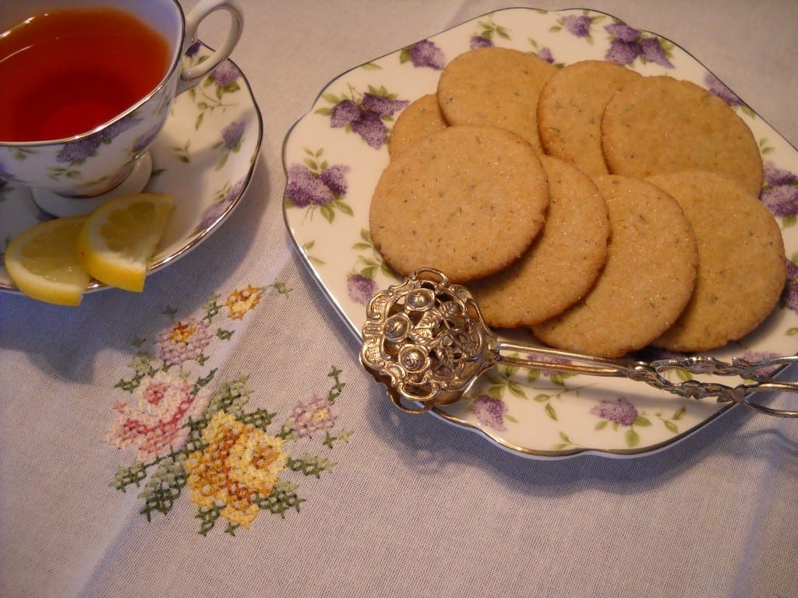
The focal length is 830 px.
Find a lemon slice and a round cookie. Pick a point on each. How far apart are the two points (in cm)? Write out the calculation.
Lemon slice: at (124, 238), depth ≈ 32.4 cm
Round cookie: at (631, 275), depth ≈ 32.0 cm
Difference in the image plane ≈ 19.8 cm
Depth difference = 32.4 - 32.0 = 0.4 cm
Distance = √(difference in the image plane² + depth difference²) = √(19.8² + 0.4²) = 19.8 cm
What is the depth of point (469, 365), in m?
0.298
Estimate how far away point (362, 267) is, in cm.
33.1
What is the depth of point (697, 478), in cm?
31.3
